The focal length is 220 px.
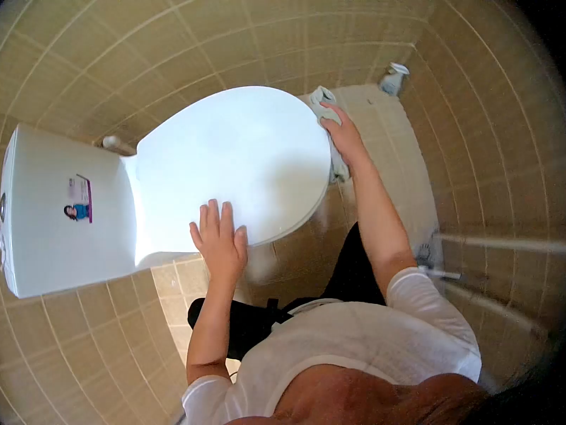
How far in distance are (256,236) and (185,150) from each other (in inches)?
9.43

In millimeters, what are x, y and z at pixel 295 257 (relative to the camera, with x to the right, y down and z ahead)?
(52, 172, 825)

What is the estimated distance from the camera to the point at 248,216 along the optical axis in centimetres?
41.7

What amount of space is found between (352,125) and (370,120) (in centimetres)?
57.3

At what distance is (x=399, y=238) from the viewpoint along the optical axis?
346 mm

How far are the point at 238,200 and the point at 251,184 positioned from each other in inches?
1.57

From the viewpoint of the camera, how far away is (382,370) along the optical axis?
0.173 meters

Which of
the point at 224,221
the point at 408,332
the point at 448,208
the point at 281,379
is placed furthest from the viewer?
the point at 448,208

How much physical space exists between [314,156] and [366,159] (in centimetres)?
10.2

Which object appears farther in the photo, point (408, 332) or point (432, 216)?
point (432, 216)

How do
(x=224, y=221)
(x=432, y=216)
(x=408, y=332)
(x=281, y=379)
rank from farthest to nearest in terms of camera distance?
(x=432, y=216), (x=224, y=221), (x=281, y=379), (x=408, y=332)

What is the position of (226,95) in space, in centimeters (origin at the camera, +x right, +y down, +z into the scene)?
(-11.8, -25.9, 41.8)

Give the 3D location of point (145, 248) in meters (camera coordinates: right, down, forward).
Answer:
(-0.338, 0.090, 0.455)

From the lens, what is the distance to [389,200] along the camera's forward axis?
0.371 meters

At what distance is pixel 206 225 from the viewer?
389mm

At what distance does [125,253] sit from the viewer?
0.454 meters

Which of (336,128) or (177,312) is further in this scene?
(177,312)

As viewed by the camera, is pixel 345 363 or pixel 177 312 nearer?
pixel 345 363

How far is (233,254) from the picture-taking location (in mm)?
375

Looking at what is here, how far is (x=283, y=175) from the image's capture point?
41.3 cm

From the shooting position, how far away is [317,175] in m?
0.415

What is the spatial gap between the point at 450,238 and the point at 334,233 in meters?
0.521

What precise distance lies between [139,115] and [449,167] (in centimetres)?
119.2
